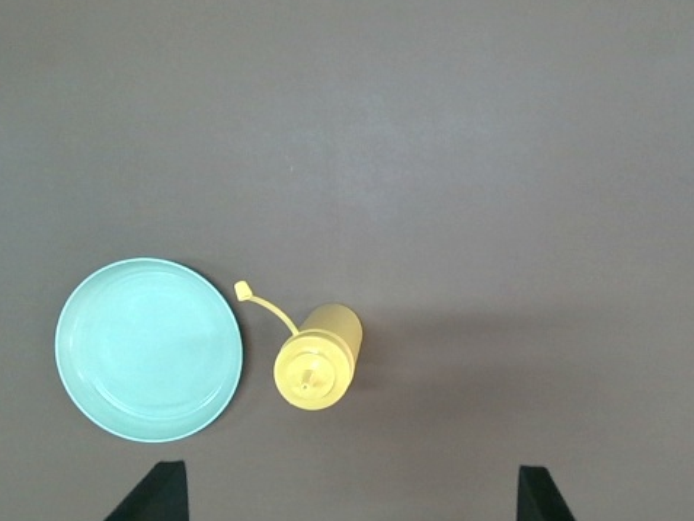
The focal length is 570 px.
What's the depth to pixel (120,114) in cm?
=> approximately 61.7 centimeters
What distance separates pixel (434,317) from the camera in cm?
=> approximately 60.2 centimeters
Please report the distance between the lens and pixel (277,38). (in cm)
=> approximately 59.6 centimeters
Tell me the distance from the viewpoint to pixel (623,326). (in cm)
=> approximately 58.5 centimeters
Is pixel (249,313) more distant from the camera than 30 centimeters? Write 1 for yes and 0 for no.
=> 1
